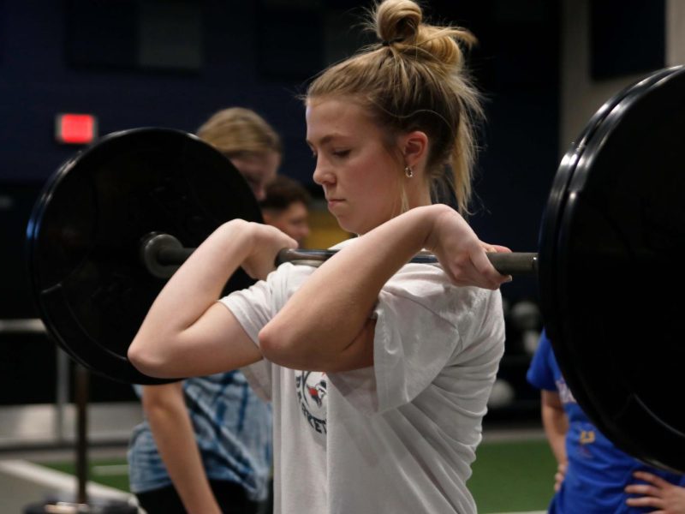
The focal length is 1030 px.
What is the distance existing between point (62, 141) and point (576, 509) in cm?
610

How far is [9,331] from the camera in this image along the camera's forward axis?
7419 mm

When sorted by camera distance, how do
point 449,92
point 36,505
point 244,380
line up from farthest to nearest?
1. point 36,505
2. point 244,380
3. point 449,92

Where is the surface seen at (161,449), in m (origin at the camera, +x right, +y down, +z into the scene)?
(-0.38, 0.40, 2.16)

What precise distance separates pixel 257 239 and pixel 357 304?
1.08ft

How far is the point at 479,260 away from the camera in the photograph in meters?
1.27

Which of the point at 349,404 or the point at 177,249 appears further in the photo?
the point at 177,249

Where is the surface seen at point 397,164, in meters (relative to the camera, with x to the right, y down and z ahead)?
(0.08, -0.14, 1.53)

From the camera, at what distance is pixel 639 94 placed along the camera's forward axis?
45.4 inches

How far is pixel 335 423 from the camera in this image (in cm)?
144

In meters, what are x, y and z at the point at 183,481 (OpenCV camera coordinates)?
(-0.33, 0.46, 2.13)

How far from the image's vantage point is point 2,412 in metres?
7.42

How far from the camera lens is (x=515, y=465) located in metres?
6.92

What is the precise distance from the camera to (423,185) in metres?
1.60

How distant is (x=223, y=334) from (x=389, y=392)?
0.26 m

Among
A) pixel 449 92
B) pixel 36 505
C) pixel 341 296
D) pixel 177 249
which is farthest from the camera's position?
pixel 36 505

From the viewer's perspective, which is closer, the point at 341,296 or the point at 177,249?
the point at 341,296

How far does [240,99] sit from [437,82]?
6.76 metres

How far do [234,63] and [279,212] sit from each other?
527 cm

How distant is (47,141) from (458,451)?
671 centimetres

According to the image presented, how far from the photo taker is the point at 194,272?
4.87ft

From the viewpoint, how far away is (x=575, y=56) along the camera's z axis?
912 centimetres

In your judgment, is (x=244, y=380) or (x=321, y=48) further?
(x=321, y=48)
